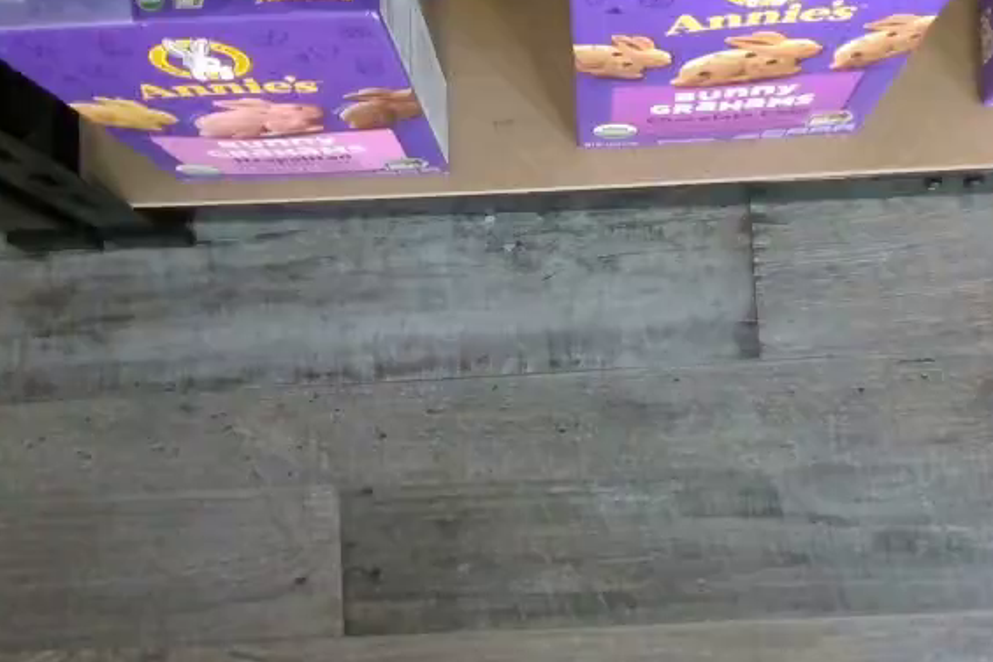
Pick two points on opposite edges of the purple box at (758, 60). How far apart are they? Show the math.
Actual size ≈ 13.7 cm
Edge pixels: (575, 60), (904, 60)
Size in the image = 904 - 575 = 329 px
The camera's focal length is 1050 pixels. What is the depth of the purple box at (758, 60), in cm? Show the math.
Depth = focal length × actual size / size in the image = 1050 × 13.7 / 329 = 43.7 cm
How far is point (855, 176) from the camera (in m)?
0.539
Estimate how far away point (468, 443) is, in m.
0.597
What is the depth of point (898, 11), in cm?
39.2
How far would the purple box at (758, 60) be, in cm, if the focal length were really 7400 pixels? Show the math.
Depth = focal length × actual size / size in the image = 7400 × 13.7 / 329 = 308.1 cm
